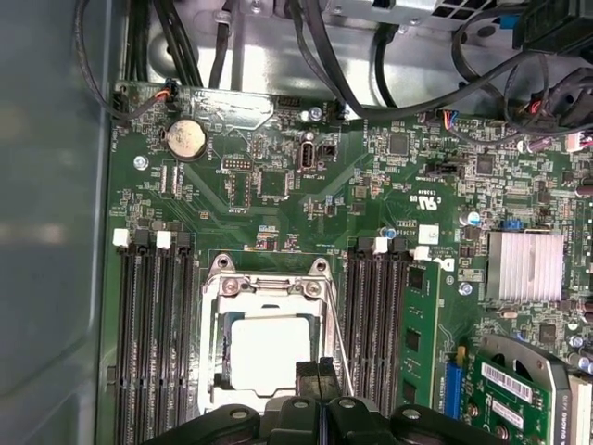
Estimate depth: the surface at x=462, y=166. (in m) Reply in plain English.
The surface at x=462, y=166 has a depth from the camera of 0.226 metres.

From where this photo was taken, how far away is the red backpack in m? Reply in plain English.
I don't see any red backpack in this image.

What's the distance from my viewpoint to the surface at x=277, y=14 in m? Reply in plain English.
The surface at x=277, y=14 is at a depth of 0.223 metres.

